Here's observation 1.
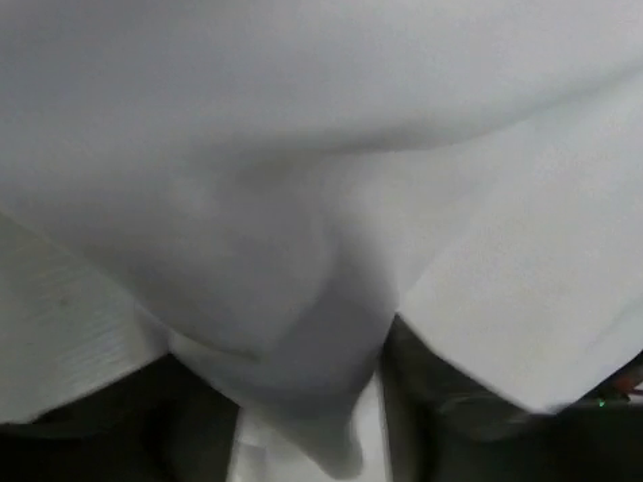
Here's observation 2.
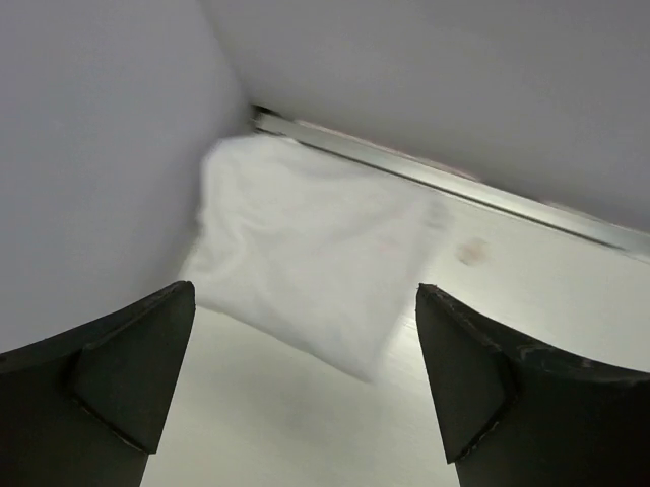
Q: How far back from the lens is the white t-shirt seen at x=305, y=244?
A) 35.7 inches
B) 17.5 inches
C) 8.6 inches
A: B
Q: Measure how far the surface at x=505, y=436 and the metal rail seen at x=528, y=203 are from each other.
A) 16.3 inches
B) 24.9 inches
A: A
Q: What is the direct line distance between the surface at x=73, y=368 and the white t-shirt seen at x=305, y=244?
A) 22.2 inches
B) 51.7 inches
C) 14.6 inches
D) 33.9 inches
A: C
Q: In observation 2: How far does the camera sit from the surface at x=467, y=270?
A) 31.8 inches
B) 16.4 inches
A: B
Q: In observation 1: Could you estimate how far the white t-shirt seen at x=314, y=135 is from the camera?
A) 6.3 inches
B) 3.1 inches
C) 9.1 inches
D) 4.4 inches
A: D
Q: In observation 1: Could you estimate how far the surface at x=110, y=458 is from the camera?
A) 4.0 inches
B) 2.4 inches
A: B
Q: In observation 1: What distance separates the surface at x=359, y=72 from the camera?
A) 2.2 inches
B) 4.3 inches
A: B
